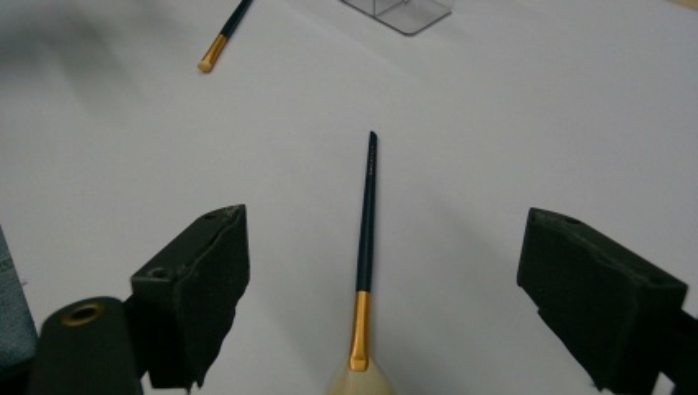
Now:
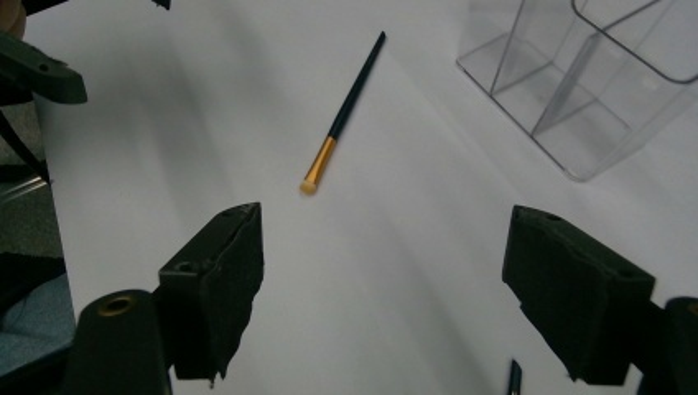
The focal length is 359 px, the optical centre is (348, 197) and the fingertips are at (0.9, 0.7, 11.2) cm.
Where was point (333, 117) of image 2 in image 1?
[226, 21]
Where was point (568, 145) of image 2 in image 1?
[399, 14]
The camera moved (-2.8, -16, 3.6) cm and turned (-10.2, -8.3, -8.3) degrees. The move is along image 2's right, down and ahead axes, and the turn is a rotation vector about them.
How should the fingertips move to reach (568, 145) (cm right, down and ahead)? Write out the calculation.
In image 1: (399, 14)
Lens distortion: small
Without the rotation = (399, 14) rotated by (10.2, 8.3, 8.3) degrees = (499, -70)
Parallax in y = -70 - 145 = -215 px
Pixels from centre = -70 - 197 = -267 px
Depth = (focal length · move down - pixels from centre · move ahead) / parallax = (359 · (-16) - (-267) · 3.6) / (-215) = (-5744 - (-961.2)) / (-215) = -4782.8 / (-215) = 22.2 cm
Right of the camera = (x - centre x) · depth / focal length = (568 - 348) · 22.2 / 359 = 13.6 cm
Down from the camera = (y - centre y) · depth / focal length = (145 - 197) · 22.2 / 359 = -3.2 cm
From the fingertips = (right, down, depth) - fingertips = (13.6, -3.2, 22.2) - (0.9, 0.7, 11.2) = (12.7, -3.9, 11.0) cm
Between the fingers? no
